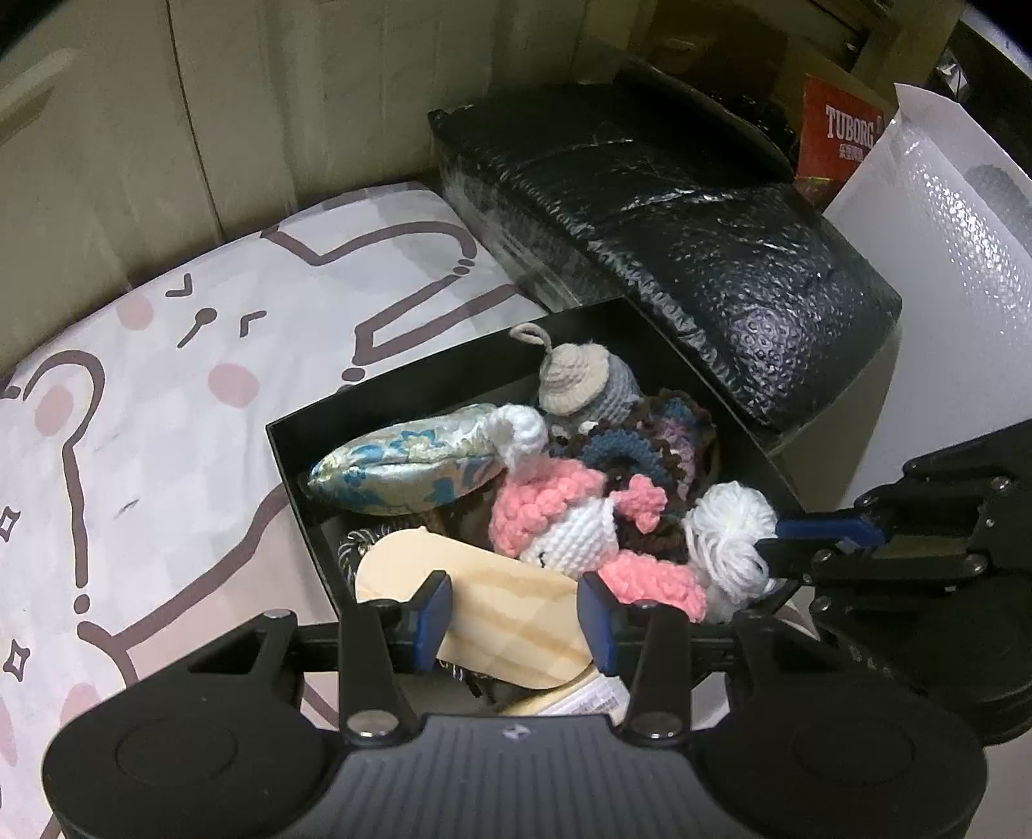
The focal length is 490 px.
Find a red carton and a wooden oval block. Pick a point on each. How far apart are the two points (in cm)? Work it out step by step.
Red carton: at (839, 146), depth ≈ 31.8 cm
Wooden oval block: at (510, 620), depth ≈ 16.2 cm
Gap in the image plane ≈ 47.9 cm
Depth gap = 31.8 - 16.2 = 15.6 cm
Distance = sqrt(gap in the image plane^2 + depth gap^2) = sqrt(47.9^2 + 15.6^2) = 50.4 cm
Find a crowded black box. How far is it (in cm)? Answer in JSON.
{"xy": [284, 439], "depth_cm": 18.8}
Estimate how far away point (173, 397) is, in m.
0.247
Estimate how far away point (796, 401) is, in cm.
23.0
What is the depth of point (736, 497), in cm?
20.5
